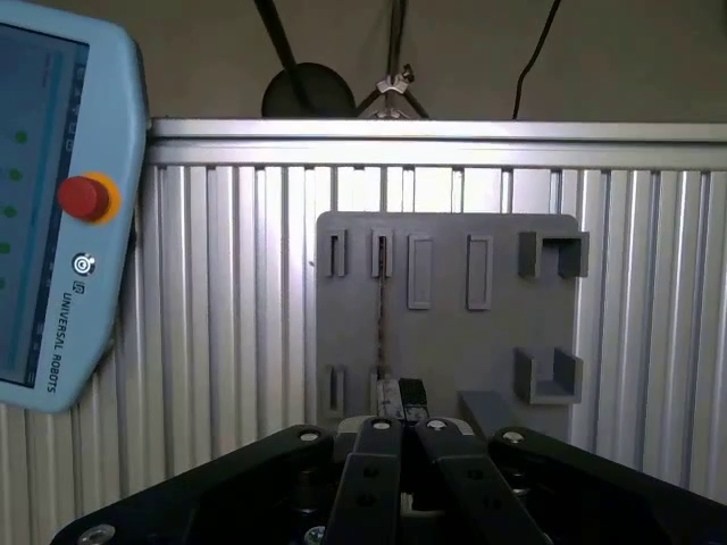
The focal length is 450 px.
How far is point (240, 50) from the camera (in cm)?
110.6
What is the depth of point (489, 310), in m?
0.358
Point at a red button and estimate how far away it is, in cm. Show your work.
Position in the image: (84, 199)
Edges: (77, 217), (90, 178)
Apparent size = sqrt((90 - 77)^2 + (217 - 178)^2) = 41 px
Actual size ≈ 2.8 cm
Distance = focal length * actual size / apparent size = 450 * 2.8 / 41 = 30.7 cm
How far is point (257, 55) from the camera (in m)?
1.106
